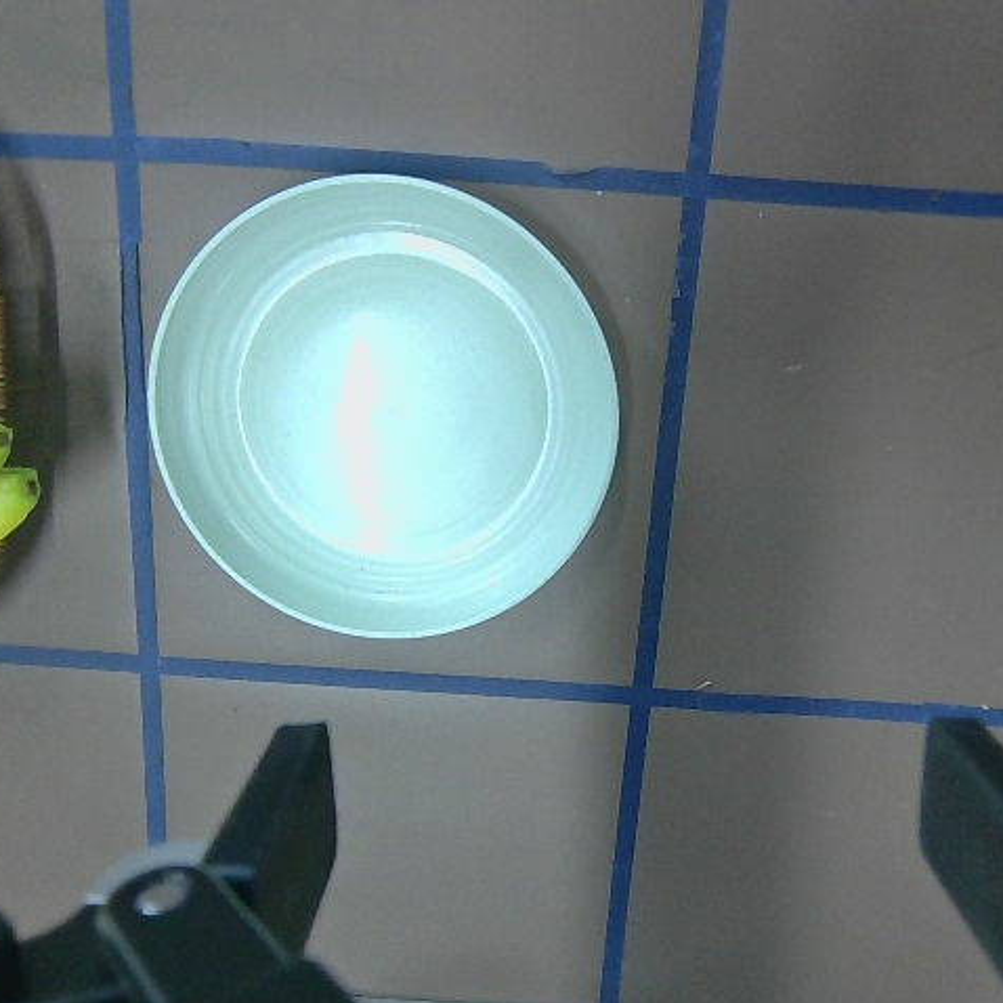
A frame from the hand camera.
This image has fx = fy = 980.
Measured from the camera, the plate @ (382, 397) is 428 millimetres away.
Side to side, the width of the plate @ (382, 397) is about 196 millimetres.
